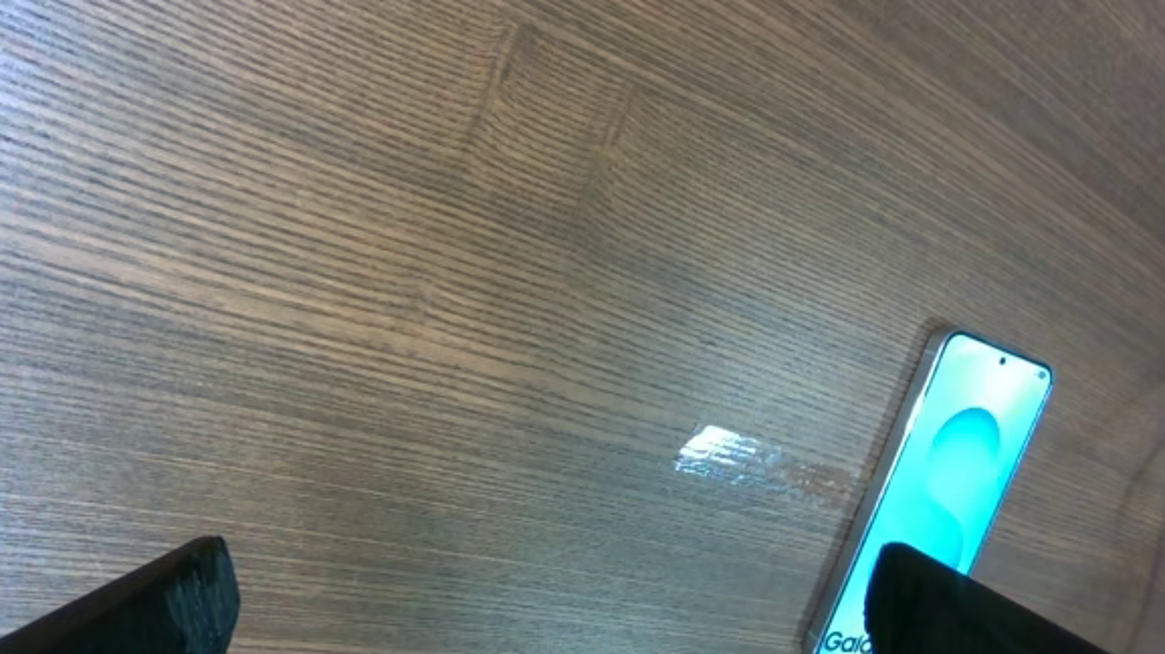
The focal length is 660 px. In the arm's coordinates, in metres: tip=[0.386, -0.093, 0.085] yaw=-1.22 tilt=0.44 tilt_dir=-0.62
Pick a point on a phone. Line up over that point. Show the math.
Phone: pixel (980, 388)
Where the gripper would land: (433, 391)
Offset right in the image ≈ 0.213 m
Offset up in the image ≈ -0.018 m
Image right, in the arm's axes = (cos(yaw), sin(yaw)) = (cos(-1.22), sin(-1.22)) = (0.344, -0.939)
Image up, in the arm's axes = (-sin(yaw), cos(yaw)) = (0.939, 0.344)
Move = offset right * image right + offset up * image up = 0.213 * (0.344, -0.939) + (-0.018) * (0.939, 0.344) = (0.056, -0.206) m
Target = tip + move = (0.386, -0.093) + (0.056, -0.206) = (0.442, -0.299) m
Distance to move = sqrt(0.056^2 + (-0.206)^2) = 0.213 m
Lined up before moving (within 0.02 m)? 0.213 >= 0.02, so no
